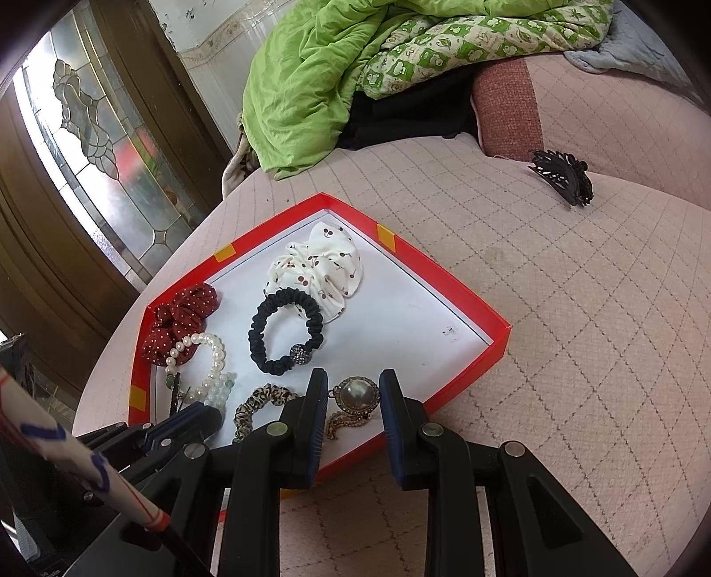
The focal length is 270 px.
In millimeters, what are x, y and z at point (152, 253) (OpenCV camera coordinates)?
(-644, -173, 702)

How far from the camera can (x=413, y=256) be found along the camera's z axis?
18.6 centimetres

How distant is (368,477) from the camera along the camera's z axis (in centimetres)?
12.5

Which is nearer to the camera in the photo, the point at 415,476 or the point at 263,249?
the point at 415,476

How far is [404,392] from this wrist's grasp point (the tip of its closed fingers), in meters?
0.03

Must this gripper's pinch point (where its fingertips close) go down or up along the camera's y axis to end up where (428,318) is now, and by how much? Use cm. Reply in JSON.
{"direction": "up", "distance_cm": 2.9}

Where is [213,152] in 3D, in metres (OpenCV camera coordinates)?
(-0.506, -0.572, 0.794)

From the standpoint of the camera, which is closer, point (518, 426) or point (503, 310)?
point (518, 426)

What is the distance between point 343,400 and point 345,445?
35 millimetres

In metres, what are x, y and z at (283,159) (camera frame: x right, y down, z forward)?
(-0.119, -0.263, 0.424)

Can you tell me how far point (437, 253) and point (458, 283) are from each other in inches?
3.07

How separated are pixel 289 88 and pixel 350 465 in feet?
1.72

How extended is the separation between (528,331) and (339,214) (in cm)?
22.2

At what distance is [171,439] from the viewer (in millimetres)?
118

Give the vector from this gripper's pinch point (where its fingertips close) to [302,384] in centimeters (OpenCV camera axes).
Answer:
(-3.2, 1.3, 3.9)

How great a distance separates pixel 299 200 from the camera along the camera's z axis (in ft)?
1.24

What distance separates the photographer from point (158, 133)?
23.44 inches

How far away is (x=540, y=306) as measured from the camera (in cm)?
15.5

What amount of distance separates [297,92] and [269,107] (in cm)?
6.7

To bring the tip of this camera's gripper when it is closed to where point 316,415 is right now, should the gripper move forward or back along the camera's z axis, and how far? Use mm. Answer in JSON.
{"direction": "back", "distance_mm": 39}

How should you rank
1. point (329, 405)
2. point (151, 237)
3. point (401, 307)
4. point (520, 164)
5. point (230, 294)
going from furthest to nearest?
point (151, 237) → point (520, 164) → point (230, 294) → point (401, 307) → point (329, 405)

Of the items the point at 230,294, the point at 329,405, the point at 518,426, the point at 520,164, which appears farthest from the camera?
the point at 520,164

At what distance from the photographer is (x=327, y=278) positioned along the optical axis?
0.596ft

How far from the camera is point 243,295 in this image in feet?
0.84

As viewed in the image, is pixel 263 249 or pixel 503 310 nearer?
pixel 503 310

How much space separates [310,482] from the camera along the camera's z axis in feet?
0.22

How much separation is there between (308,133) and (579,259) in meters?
0.44
